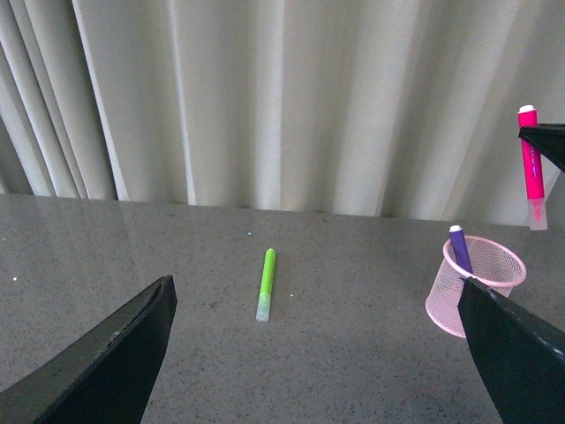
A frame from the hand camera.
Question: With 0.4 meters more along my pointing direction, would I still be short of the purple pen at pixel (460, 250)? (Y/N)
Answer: N

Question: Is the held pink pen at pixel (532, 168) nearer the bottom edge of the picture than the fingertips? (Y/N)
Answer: N

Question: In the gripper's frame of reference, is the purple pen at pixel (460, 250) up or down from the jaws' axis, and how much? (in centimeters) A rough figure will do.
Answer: Down 18 centimeters

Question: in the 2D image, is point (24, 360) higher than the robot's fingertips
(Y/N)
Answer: N

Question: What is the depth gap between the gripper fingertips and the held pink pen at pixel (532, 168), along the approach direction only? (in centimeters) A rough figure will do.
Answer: 20 centimeters

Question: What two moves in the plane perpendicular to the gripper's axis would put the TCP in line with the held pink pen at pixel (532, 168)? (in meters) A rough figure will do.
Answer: Right 0.21 meters / down 0.04 meters

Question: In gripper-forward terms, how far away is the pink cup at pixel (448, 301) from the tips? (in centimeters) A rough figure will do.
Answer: 24 centimeters

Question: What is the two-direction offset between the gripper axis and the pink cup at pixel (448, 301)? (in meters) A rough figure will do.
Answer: Right 0.19 meters / down 0.23 meters

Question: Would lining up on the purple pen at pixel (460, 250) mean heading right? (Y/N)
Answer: Y

